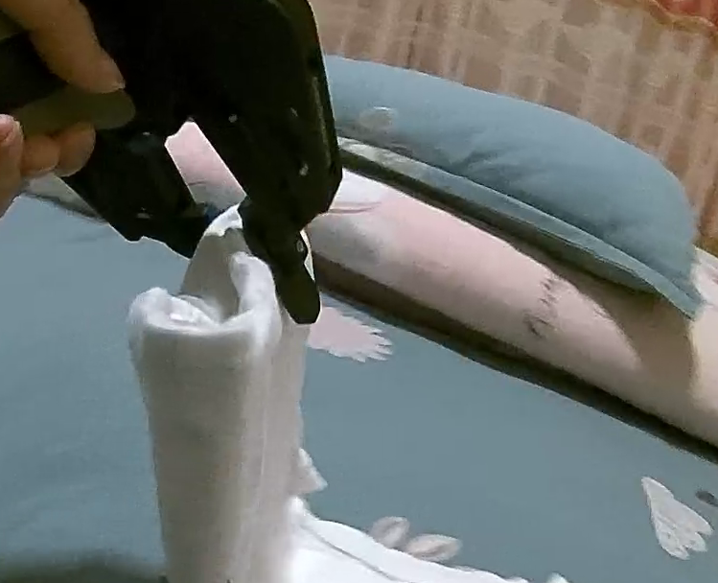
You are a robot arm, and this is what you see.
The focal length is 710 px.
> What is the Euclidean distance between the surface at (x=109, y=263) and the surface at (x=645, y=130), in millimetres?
1978 millimetres.
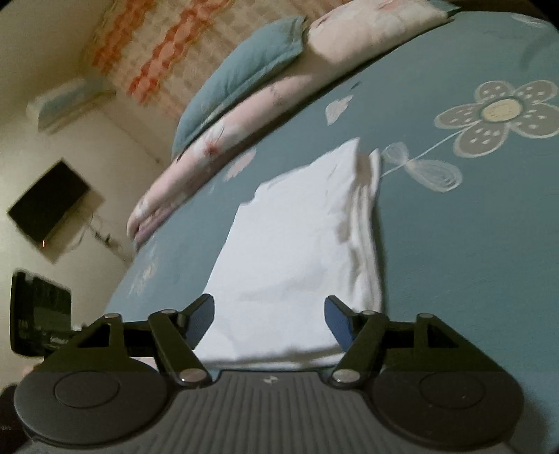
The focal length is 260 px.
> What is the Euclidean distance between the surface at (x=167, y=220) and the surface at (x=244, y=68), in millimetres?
829 millimetres.
